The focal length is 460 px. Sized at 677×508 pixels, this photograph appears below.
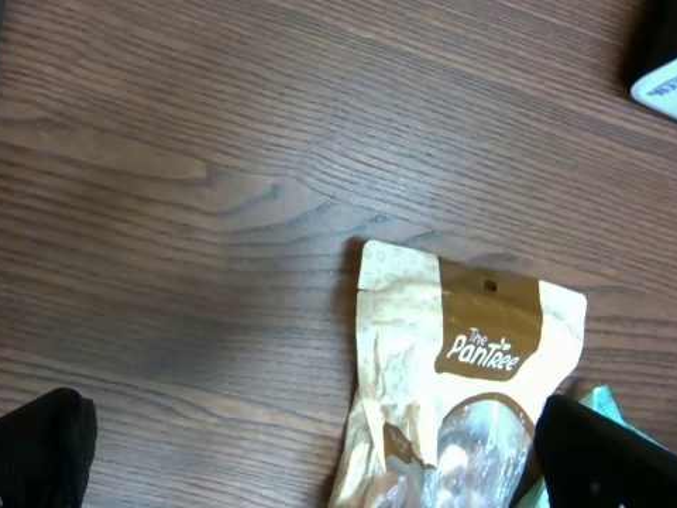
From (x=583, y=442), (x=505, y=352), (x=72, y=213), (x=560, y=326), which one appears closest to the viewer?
(x=583, y=442)

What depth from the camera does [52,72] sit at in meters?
0.220

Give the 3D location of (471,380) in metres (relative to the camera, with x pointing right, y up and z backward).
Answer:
(0.072, -0.068, -0.252)

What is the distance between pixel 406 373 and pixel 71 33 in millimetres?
239

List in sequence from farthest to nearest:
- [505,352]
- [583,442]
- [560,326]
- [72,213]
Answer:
[560,326]
[505,352]
[72,213]
[583,442]

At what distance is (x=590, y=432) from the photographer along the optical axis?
0.081 metres

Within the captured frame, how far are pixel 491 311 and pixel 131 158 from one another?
0.676 feet

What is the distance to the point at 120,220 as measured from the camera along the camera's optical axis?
0.234 m

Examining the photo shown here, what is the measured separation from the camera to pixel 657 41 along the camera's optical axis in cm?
26.8

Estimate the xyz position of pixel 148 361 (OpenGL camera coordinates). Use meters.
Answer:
(-0.104, -0.059, -0.245)

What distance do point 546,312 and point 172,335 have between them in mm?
212

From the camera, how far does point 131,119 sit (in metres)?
0.230

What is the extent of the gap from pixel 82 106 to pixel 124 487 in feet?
0.686

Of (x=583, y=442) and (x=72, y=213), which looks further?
(x=72, y=213)

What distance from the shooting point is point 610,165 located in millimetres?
289

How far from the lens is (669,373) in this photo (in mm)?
315

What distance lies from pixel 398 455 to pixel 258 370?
0.090m

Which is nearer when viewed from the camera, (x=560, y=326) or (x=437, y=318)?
(x=437, y=318)

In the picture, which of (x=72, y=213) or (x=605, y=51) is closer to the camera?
(x=72, y=213)

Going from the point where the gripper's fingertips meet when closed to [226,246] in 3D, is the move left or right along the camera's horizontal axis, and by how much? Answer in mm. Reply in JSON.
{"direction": "left", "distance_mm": 54}

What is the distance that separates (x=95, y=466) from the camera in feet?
0.803

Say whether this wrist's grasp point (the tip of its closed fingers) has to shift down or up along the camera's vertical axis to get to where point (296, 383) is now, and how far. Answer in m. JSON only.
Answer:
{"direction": "down", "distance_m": 0.041}

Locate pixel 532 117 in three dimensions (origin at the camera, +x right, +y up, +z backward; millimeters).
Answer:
(113, 80, -275)

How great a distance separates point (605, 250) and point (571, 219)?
3.1cm

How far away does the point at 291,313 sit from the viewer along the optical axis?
0.258 m

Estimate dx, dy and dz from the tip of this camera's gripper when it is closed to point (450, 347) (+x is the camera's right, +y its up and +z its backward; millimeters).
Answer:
(64, -14, -141)

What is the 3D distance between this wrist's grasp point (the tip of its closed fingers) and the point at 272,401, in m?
0.177
